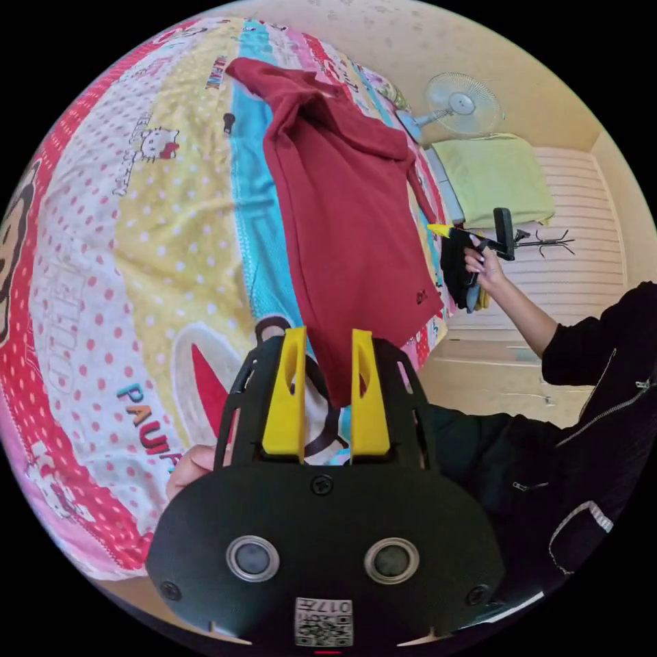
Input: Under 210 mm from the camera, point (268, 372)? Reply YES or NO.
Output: YES
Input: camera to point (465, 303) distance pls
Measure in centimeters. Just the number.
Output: 76.8
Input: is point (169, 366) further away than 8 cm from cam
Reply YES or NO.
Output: YES
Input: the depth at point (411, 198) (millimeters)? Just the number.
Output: 529
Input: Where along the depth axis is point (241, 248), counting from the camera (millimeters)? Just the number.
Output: 170
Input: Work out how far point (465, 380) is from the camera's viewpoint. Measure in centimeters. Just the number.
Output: 142.3
